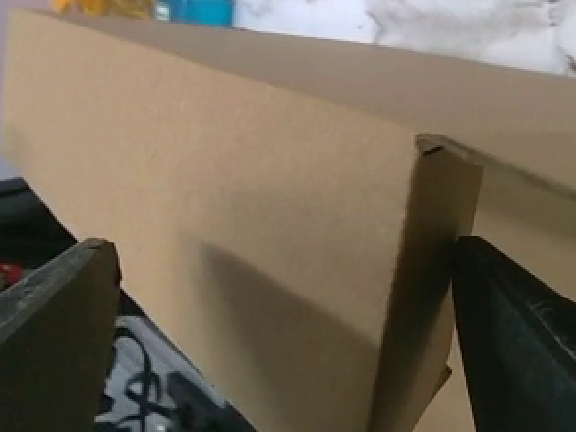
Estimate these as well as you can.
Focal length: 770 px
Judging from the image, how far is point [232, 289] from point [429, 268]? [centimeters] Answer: 4.4 cm
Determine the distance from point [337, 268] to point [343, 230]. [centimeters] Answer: 0.7 cm
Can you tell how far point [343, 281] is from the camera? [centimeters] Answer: 13.1 cm
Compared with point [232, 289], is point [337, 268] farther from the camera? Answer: no
